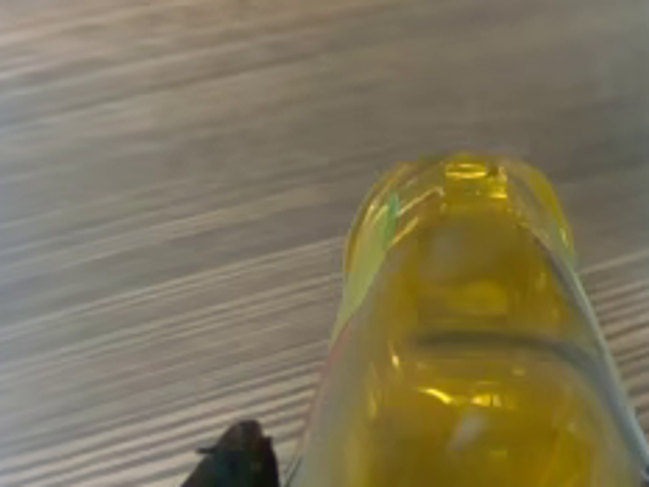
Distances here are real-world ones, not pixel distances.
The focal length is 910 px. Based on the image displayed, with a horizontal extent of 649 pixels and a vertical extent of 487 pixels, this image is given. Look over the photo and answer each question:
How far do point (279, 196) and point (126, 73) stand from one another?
0.066 metres

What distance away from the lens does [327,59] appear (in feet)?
1.054

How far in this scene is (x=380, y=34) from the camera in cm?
32.0

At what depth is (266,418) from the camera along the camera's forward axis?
34.9 cm

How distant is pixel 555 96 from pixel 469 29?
0.042 m

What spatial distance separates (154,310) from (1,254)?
0.172 feet

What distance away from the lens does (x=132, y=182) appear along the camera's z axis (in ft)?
1.072

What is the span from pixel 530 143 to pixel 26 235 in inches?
6.99

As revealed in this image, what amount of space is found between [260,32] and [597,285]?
0.160m

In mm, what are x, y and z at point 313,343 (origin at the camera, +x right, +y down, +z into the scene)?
(-2, 36, 344)

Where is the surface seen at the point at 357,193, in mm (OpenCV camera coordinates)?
(13, -18, 332)

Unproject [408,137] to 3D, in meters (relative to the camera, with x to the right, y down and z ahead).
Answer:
(0.031, -0.039, 0.329)

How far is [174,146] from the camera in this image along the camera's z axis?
1.065 feet

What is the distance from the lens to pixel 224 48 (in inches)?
12.53

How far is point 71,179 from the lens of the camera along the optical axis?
12.80 inches

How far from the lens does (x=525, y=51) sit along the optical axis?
325mm

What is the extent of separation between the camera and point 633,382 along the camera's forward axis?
0.357 m
